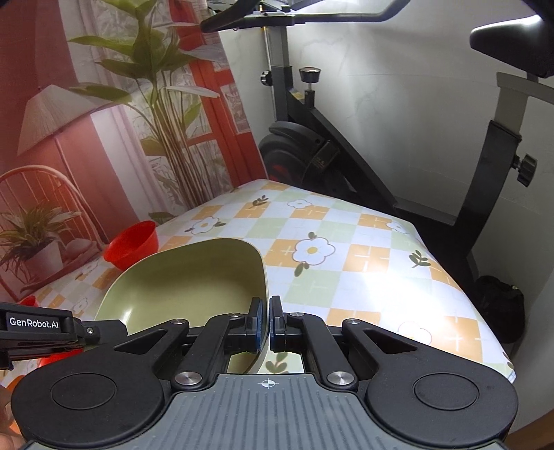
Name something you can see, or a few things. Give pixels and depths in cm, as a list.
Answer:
- table (364,277): 28.0 cm

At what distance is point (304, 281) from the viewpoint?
0.301 meters

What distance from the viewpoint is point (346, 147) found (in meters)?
0.584

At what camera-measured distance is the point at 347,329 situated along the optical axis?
8.5 centimetres

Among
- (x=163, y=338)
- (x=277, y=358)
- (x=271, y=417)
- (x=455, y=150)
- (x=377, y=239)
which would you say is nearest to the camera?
(x=271, y=417)

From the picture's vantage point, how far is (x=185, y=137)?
619 mm

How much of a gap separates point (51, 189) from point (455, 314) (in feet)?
2.708

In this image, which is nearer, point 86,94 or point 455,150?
point 86,94

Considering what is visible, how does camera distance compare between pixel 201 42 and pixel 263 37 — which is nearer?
pixel 201 42

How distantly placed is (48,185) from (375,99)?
997 millimetres

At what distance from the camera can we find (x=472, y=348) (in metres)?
0.165

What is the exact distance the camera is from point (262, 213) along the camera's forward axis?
458 mm

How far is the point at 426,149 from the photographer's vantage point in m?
0.651

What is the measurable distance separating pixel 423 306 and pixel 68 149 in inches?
29.86

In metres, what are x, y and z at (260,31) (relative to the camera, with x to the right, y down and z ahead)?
(-0.021, -0.889, 0.826)

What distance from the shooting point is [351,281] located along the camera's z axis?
281 mm

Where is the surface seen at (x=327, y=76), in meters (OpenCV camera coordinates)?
(0.229, -0.605, 0.788)

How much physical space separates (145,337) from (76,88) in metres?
0.672
